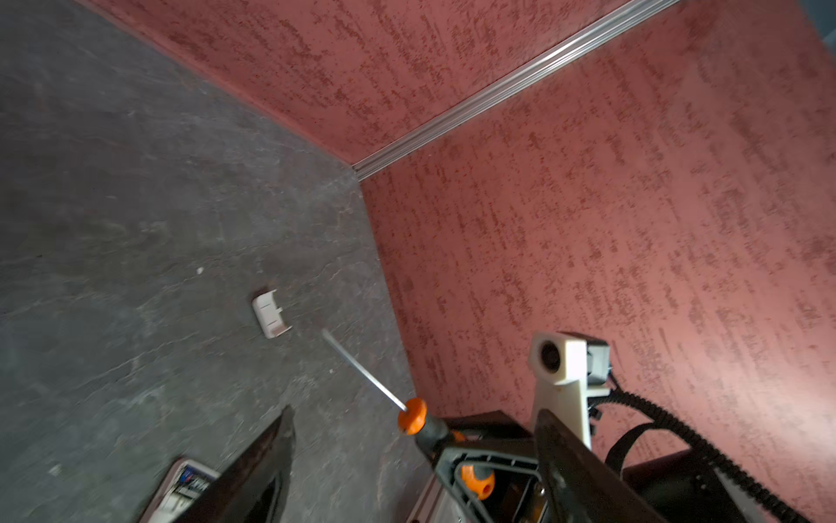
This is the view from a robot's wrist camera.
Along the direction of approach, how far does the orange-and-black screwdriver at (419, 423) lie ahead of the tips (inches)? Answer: 2.0 inches
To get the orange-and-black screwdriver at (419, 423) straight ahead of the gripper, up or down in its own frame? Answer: down
